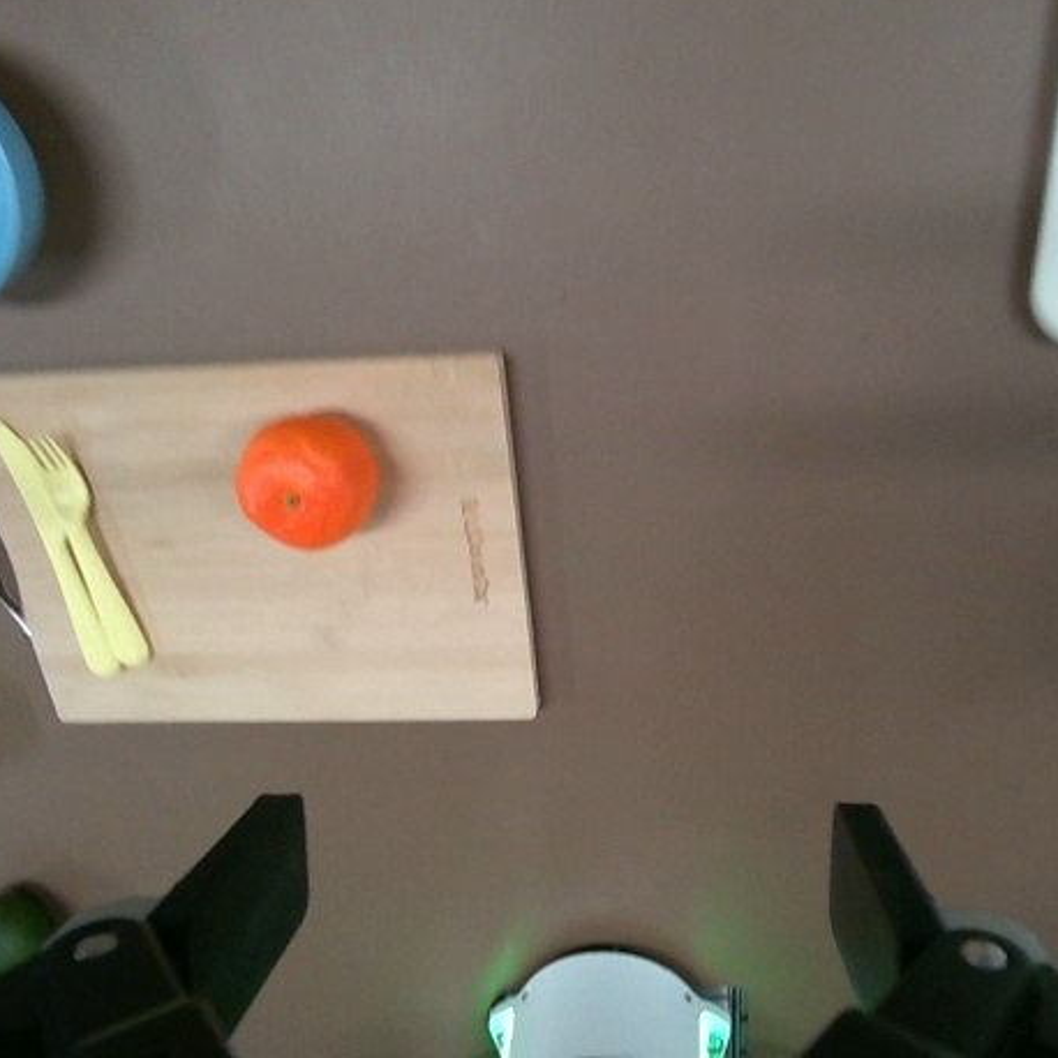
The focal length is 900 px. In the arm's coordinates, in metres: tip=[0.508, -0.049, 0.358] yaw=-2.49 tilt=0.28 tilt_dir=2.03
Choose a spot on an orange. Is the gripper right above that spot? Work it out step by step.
Orange: at (308, 474)
Where the gripper would land: (641, 391)
Offset right in the image ≈ -0.171 m
Offset up in the image ≈ -0.026 m
Image right, in the arm's axes = (cos(yaw), sin(yaw)) = (cos(-2.49), sin(-2.49)) = (-0.795, -0.606)
Image up, in the arm's axes = (-sin(yaw), cos(yaw)) = (0.606, -0.795)
Move = offset right · image right + offset up · image up = -0.171 · (-0.795, -0.606) + (-0.026) · (0.606, -0.795) = (0.120, 0.124) m
Goal = tip + move = (0.508, -0.049) + (0.120, 0.124) = (0.628, 0.075) m
Distance to move = √(0.120² + 0.124²) = 0.173 m
Lined up (within 0.02 m)? 0.173 ≥ 0.02, so no
